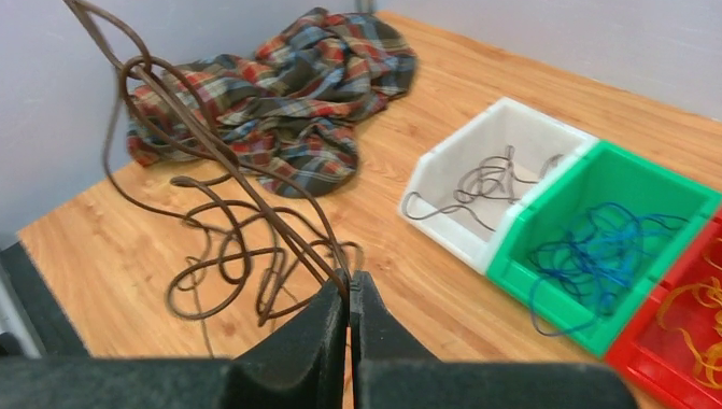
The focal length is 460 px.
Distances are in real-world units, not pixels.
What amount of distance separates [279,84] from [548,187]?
378 millimetres

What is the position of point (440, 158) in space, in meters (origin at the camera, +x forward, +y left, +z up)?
(0.492, -0.085, 0.048)

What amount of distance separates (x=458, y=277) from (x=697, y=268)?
8.65 inches

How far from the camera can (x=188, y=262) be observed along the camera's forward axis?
1.757 feet

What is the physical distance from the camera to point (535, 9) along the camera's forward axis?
2.190ft

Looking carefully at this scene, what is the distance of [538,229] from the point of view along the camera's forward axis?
44.3 centimetres

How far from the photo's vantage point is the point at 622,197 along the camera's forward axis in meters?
0.47

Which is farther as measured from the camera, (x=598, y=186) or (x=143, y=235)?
(x=143, y=235)

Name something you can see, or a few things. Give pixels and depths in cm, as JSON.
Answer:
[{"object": "green bin", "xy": [554, 301], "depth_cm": 39.1}, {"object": "white bin", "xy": [454, 235], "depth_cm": 45.8}, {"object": "crumpled plaid cloth", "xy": [285, 85], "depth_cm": 63.1}]

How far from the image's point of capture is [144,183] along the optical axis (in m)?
0.64

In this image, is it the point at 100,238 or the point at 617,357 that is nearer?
the point at 617,357

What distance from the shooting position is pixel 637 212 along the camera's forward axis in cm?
46.3

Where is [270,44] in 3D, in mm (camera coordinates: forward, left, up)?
(684, 131, 232)

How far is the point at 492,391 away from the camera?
0.03 m

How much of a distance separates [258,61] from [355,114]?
174 millimetres

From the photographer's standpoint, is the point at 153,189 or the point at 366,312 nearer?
the point at 366,312

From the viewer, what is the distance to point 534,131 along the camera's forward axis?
1.693ft

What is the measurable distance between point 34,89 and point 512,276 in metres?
0.62
